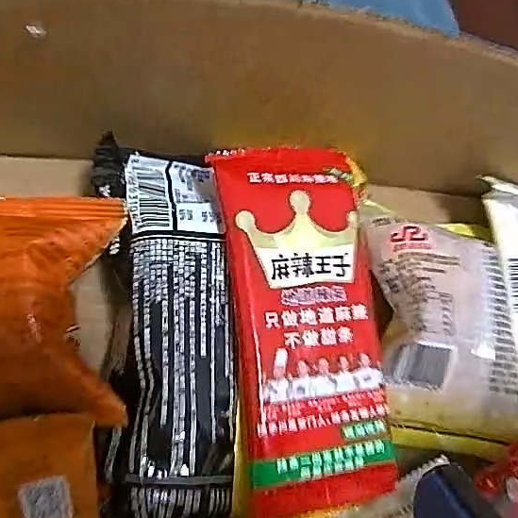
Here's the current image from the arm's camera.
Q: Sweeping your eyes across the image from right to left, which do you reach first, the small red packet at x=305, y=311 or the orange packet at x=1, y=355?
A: The small red packet
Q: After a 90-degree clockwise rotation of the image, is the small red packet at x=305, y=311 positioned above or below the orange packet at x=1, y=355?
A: Below
